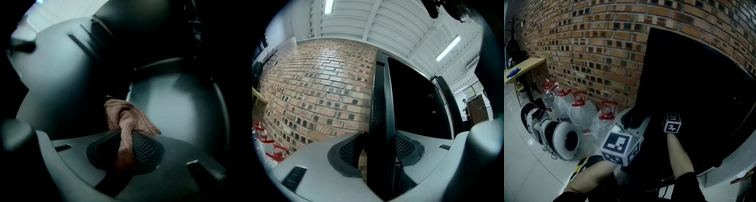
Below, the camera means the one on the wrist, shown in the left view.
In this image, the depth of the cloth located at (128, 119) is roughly 11.7 cm.
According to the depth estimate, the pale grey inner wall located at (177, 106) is 12.1 cm from the camera.
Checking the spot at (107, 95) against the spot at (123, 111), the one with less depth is the spot at (123, 111).
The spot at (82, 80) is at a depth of 10.4 cm.
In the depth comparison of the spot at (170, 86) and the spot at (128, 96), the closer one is the spot at (170, 86).
